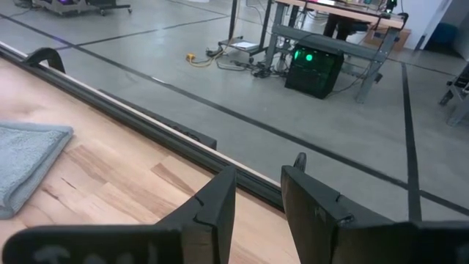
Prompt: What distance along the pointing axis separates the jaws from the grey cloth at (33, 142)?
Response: 201 mm

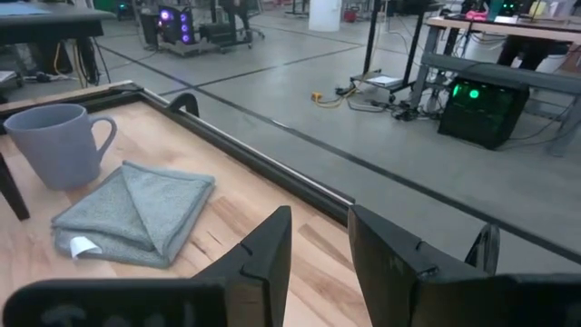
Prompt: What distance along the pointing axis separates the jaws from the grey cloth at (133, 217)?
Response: 216 mm

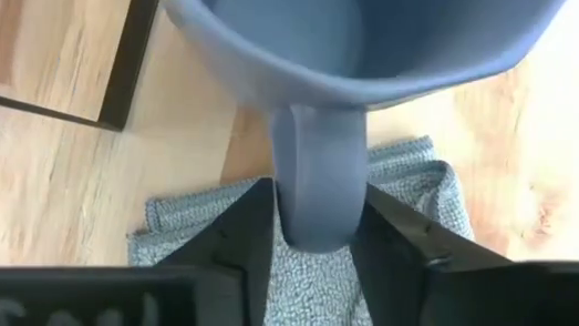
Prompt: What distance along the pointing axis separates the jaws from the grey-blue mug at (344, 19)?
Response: 73 mm

